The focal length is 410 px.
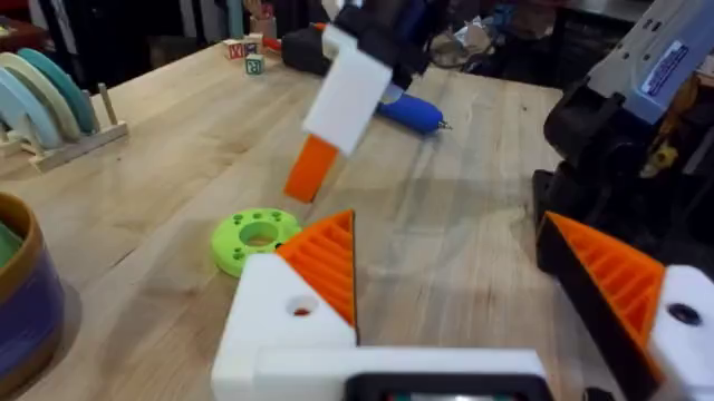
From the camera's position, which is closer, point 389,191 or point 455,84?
point 389,191

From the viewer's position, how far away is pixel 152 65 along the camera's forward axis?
2230mm

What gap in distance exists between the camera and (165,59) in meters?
2.181

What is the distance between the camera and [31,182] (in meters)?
0.471

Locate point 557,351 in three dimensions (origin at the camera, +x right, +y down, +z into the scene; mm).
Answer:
(170, 123, 339)

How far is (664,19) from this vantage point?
33.7 cm

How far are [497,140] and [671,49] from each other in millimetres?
322

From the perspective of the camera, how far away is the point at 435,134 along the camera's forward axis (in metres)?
0.651

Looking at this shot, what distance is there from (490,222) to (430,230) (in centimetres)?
7.8

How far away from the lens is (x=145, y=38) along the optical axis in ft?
7.089

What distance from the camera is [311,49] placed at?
2.609 feet

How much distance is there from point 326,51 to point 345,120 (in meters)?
0.053

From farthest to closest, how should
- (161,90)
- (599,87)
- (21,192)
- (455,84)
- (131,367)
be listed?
1. (455,84)
2. (161,90)
3. (21,192)
4. (599,87)
5. (131,367)

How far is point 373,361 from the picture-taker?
11.9 centimetres

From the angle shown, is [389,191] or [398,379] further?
[389,191]

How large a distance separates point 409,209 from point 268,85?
433 mm

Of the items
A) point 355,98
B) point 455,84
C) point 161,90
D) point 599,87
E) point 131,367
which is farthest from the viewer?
point 455,84

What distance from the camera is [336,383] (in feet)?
0.382

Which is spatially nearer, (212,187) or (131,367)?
(131,367)

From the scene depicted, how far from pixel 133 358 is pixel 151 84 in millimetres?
568

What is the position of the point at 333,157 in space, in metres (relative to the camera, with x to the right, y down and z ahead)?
(-0.014, -0.032, 0.278)

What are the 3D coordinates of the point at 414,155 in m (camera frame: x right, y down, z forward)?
(0.088, -0.072, 0.591)

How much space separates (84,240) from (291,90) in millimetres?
453
